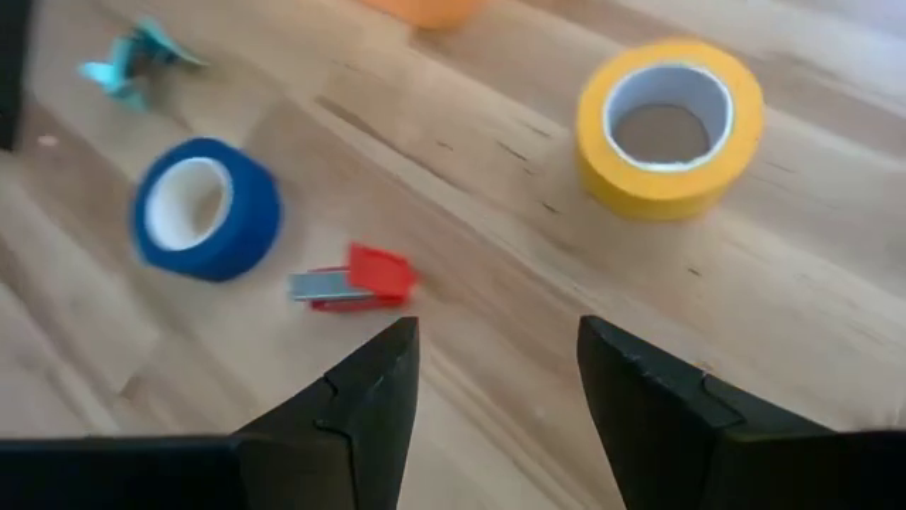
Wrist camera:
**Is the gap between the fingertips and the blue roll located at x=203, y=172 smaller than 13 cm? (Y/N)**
N.

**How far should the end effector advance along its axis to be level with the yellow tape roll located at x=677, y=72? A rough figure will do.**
About 8 cm, forward only.

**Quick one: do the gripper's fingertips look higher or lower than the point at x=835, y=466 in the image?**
In the image, the gripper's fingertips appear higher than the point at x=835, y=466.

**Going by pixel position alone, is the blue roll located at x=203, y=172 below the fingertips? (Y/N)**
N.

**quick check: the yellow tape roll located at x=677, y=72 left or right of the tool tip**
It's right for the yellow tape roll located at x=677, y=72.

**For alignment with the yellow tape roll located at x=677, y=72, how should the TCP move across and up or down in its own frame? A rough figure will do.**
The in-plane displacement from the gripper axis to the yellow tape roll located at x=677, y=72 amounts to 7 cm to the right and 6 cm up.

